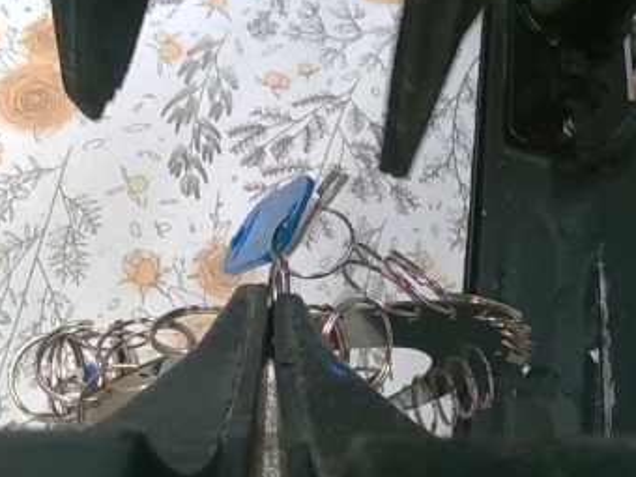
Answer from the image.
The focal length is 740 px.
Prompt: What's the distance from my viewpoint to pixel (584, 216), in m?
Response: I'd estimate 0.393m.

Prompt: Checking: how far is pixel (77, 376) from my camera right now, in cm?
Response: It's about 30.7cm away.

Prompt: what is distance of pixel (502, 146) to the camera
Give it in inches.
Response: Around 16.1in.

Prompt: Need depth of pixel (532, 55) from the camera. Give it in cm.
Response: Roughly 43.4cm from the viewpoint.

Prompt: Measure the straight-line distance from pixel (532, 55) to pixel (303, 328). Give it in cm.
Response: About 36.2cm.

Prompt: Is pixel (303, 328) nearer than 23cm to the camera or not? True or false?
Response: true

